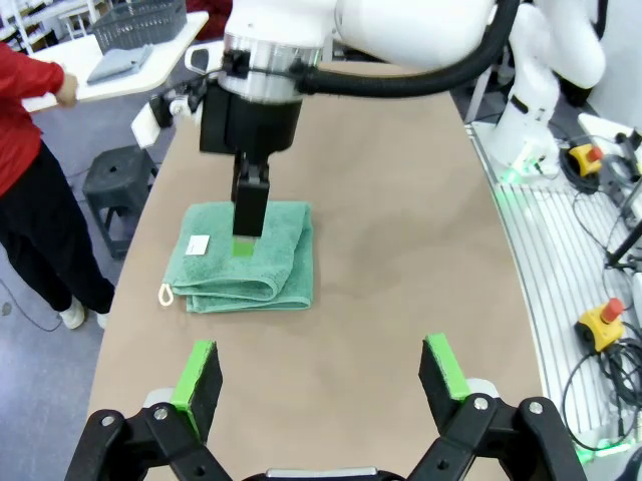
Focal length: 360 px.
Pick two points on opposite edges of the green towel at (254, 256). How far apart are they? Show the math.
Physical span ~ 20.6 cm
Edge pixels: (170, 258), (312, 255)
Apparent span = sqrt((312 - 170)**2 + (258 - 255)**2) = 142 px
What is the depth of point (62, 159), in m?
1.979
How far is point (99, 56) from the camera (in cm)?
98.2
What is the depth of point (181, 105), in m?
0.294
